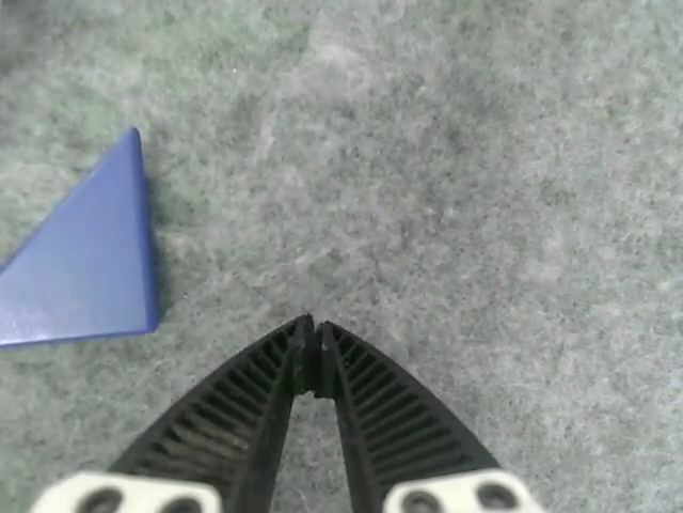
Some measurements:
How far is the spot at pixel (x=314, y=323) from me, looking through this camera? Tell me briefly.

The camera is separated from the spot at pixel (x=314, y=323) by 5.1 inches.

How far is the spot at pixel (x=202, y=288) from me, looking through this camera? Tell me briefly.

The camera is separated from the spot at pixel (x=202, y=288) by 4.9 inches.

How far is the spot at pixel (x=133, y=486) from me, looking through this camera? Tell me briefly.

The camera is separated from the spot at pixel (x=133, y=486) by 2.8 inches.

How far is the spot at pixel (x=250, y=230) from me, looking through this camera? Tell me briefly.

The camera is separated from the spot at pixel (x=250, y=230) by 5.0 inches.

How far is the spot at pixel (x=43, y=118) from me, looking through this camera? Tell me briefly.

The camera is separated from the spot at pixel (x=43, y=118) by 4.6 inches.

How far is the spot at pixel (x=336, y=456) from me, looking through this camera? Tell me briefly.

The camera is separated from the spot at pixel (x=336, y=456) by 5.1 inches.

